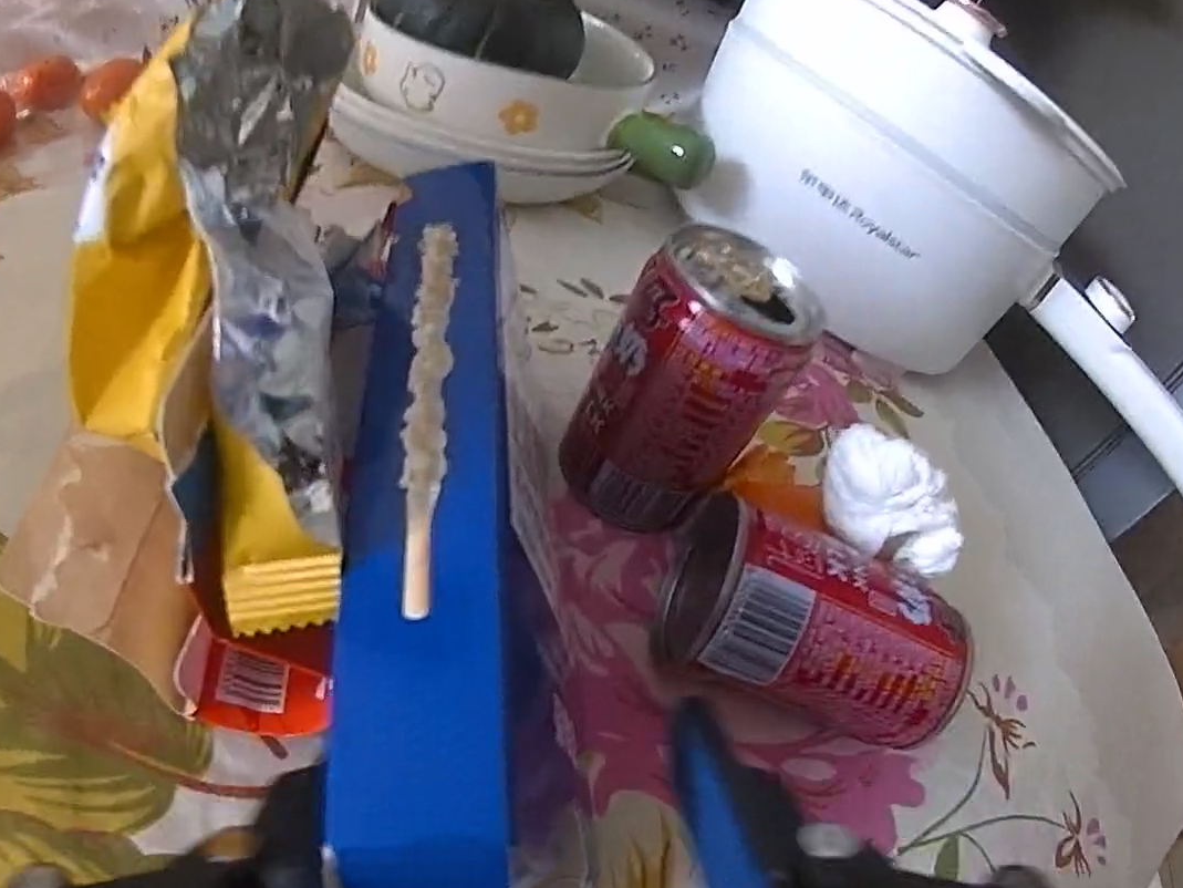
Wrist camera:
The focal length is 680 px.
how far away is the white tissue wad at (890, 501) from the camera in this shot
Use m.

Around 0.170 m

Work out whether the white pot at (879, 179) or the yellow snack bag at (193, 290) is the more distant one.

The white pot

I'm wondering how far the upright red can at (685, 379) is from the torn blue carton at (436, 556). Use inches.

Around 3.8 in

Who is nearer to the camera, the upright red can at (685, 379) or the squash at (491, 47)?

The upright red can

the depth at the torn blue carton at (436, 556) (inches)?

Around 3.7 in

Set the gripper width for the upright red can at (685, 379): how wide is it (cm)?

Around 4.6 cm

